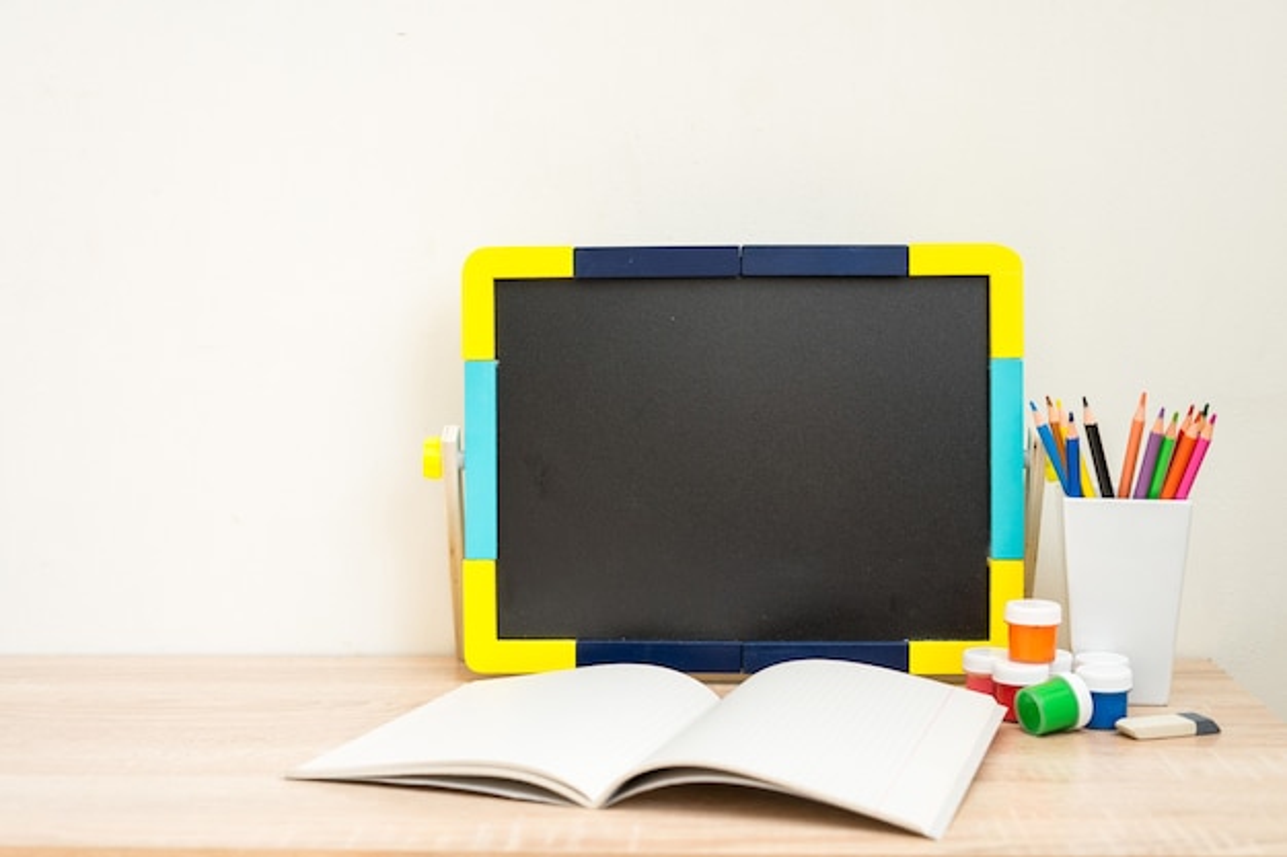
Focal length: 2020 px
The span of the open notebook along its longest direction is 13 inches.
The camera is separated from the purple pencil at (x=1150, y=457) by 41 inches.
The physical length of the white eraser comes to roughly 2 inches.
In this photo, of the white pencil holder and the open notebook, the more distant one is the white pencil holder.
